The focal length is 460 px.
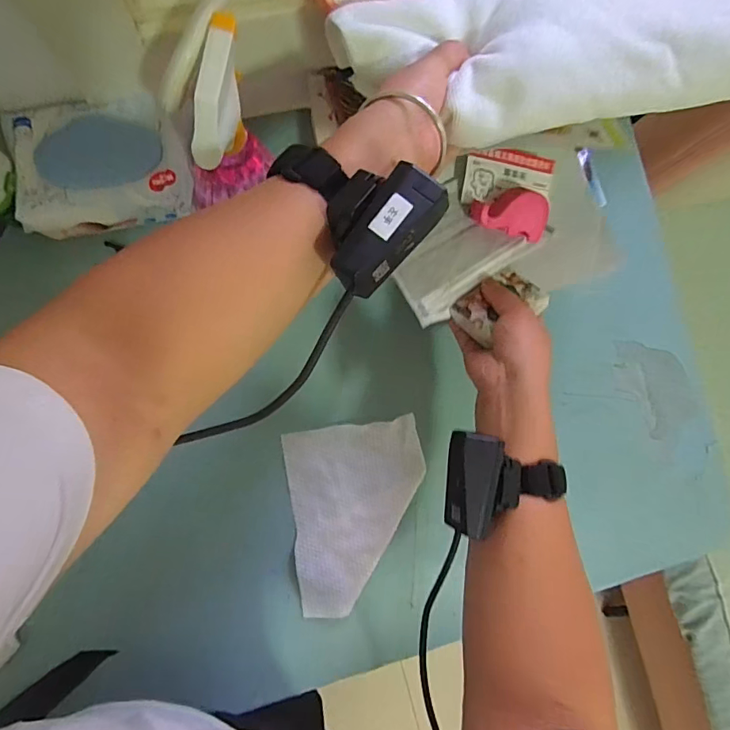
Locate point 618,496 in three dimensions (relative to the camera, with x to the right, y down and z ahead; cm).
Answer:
(29.0, 15.1, 52.6)

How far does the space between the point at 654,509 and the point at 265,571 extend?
0.425m

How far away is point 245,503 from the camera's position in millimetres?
466

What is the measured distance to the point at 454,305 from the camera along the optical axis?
41.2 centimetres

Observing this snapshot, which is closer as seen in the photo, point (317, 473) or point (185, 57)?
point (185, 57)

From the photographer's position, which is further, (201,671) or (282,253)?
(201,671)

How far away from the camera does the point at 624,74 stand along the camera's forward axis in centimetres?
28.7

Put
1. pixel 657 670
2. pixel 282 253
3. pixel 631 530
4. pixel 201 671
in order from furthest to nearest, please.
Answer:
pixel 657 670 > pixel 631 530 > pixel 201 671 > pixel 282 253

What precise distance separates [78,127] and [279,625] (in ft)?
1.668

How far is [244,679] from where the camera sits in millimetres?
451

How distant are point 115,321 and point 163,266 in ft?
0.114

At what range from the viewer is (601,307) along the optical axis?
0.519m

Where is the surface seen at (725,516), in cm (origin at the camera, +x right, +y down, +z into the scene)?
(39.8, 16.7, 50.8)

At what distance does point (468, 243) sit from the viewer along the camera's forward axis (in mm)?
420

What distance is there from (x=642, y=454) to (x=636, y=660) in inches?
40.26

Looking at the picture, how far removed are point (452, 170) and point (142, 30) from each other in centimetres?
27.5

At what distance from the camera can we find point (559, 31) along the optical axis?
0.295 meters

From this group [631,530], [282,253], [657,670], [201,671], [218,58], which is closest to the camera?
[282,253]

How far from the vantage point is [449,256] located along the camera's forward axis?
41.0cm

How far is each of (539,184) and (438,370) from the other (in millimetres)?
204

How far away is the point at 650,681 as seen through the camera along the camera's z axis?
117.1 centimetres

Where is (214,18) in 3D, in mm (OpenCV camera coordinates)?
(-99, -228, 303)

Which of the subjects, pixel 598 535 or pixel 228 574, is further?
pixel 598 535
